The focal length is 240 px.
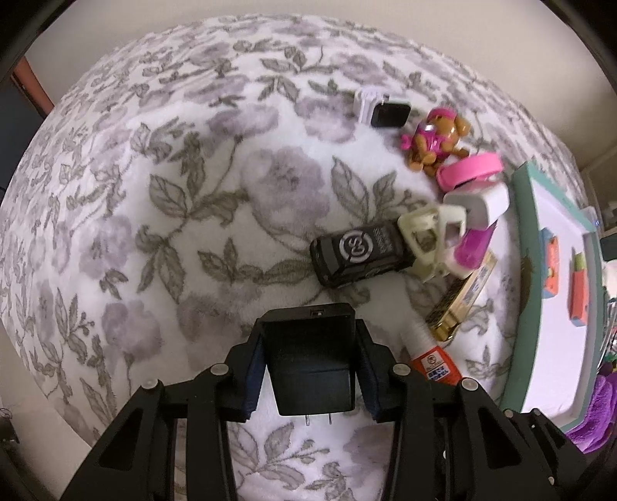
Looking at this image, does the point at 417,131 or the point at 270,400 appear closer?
the point at 270,400

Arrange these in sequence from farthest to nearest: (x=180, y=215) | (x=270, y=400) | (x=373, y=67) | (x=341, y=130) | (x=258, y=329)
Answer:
(x=373, y=67) > (x=341, y=130) > (x=180, y=215) > (x=270, y=400) > (x=258, y=329)

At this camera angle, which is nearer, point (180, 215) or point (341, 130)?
point (180, 215)

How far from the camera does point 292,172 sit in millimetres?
163

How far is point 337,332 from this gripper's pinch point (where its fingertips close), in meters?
0.04

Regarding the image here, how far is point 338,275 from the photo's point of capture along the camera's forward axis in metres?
0.13

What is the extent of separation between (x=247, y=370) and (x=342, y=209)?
0.12 metres

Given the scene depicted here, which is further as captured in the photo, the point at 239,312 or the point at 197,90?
the point at 197,90

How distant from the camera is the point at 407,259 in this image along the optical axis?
0.13 metres

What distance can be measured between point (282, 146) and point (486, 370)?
244 millimetres

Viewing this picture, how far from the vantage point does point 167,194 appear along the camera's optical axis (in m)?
0.16

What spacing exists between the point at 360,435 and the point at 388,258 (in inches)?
4.68

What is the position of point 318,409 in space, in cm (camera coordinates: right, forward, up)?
(0.5, 9.9, -6.9)

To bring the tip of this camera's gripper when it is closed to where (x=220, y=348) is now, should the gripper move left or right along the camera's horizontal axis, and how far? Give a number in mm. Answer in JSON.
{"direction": "left", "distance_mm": 55}

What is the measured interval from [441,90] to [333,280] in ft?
0.93

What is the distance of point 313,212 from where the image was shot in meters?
0.16

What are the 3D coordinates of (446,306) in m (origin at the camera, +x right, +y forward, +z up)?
(0.089, 0.132, -0.027)

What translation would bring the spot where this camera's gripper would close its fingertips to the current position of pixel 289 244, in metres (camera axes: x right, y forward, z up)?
(-0.012, 0.022, 0.048)

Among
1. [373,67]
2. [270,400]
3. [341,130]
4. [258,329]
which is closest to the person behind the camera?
[258,329]

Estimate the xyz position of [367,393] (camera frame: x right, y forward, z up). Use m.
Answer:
(0.023, 0.079, -0.049)

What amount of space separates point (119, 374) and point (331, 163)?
0.763ft

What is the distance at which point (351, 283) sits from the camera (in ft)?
0.48

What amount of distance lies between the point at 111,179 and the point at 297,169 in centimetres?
18.1

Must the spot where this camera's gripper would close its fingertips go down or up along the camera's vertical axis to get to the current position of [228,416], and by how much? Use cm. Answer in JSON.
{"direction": "down", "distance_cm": 1.8}

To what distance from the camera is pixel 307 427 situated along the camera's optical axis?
0.417 ft

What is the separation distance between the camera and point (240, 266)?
14.8cm

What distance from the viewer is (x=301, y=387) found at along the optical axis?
0.322ft
